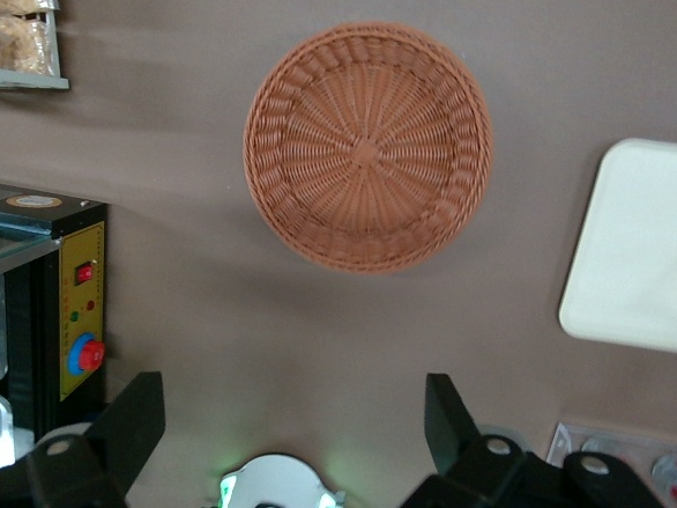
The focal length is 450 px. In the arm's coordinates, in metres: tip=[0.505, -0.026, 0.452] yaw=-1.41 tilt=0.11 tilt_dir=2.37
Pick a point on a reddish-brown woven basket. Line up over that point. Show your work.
Reddish-brown woven basket: pixel (367, 137)
Where the gripper would land: (350, 198)
Error right in the picture ~ 0.023 m
Error up in the picture ~ 0.078 m
Picture right, in the arm's axes = (cos(yaw), sin(yaw)) = (cos(-1.41), sin(-1.41)) = (0.160, -0.987)
Picture up, in the arm's axes = (-sin(yaw), cos(yaw)) = (0.987, 0.160)
Move = error right * picture right + error up * picture up = 0.023 * (0.160, -0.987) + 0.078 * (0.987, 0.160) = (0.081, -0.010) m
New position = tip + move = (0.505, -0.026) + (0.081, -0.010) = (0.586, -0.036) m
Length of the move = sqrt(0.081**2 + (-0.010)**2) = 0.082 m
Lined up before the move (within 0.02 m)? 0.082 >= 0.02, so no
